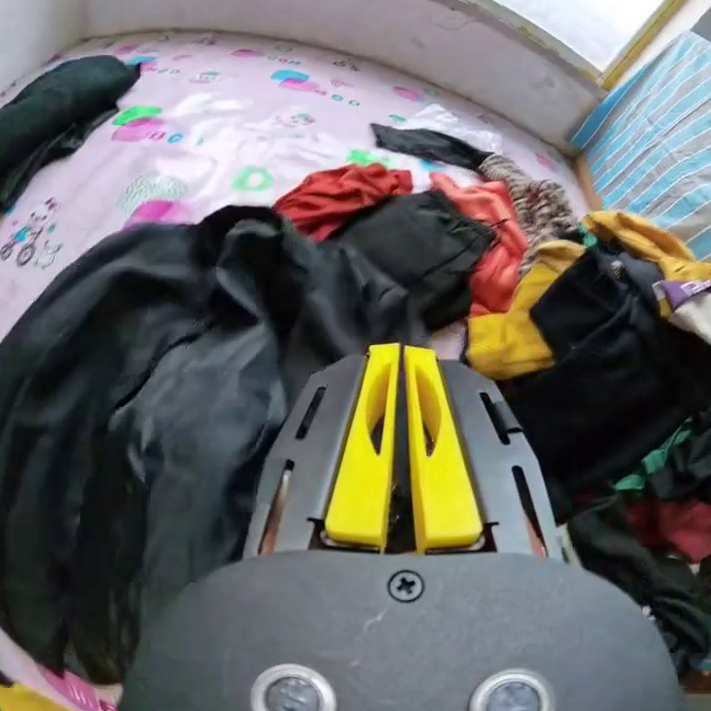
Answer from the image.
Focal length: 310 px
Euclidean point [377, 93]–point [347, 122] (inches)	15.5
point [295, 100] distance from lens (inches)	36.0
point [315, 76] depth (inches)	40.9
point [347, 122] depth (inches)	36.1
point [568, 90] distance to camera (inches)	39.8
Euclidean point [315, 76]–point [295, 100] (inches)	12.6
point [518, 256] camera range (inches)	27.1
